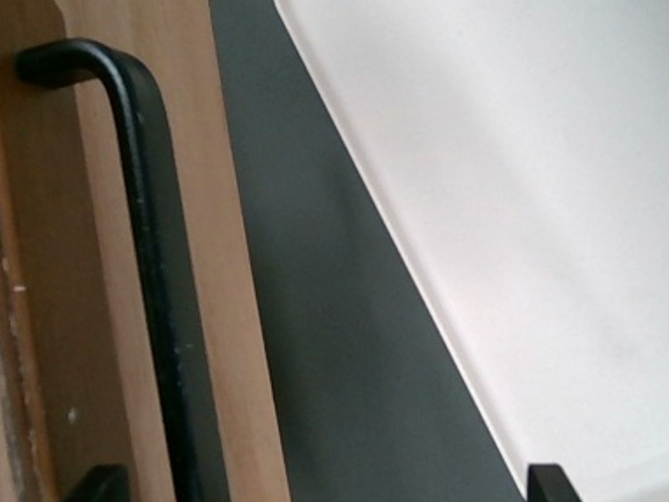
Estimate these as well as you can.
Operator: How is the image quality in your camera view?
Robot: Somewhat soft and grainy
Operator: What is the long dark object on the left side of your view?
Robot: It is a black handle mounted on a wooden surface.
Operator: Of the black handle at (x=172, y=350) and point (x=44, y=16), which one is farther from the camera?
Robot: Point (x=44, y=16).
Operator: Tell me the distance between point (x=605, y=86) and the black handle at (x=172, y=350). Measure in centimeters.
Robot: 29.2 cm.
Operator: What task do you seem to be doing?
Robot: Possibly opening or closing a drawer or cabinet
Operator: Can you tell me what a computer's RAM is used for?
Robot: RAM temporarily holds the data and programs a computer is currently using.
